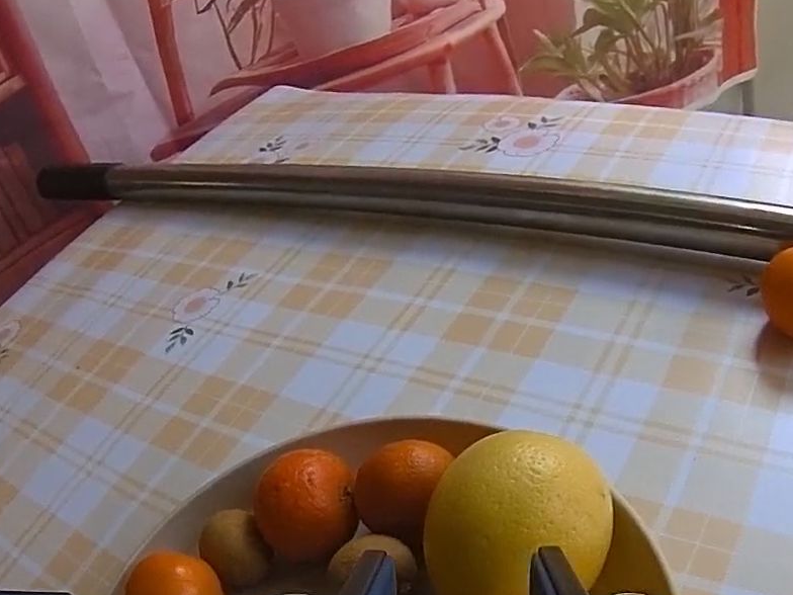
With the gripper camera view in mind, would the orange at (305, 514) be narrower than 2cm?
No
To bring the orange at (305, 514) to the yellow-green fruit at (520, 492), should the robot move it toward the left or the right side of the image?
Right
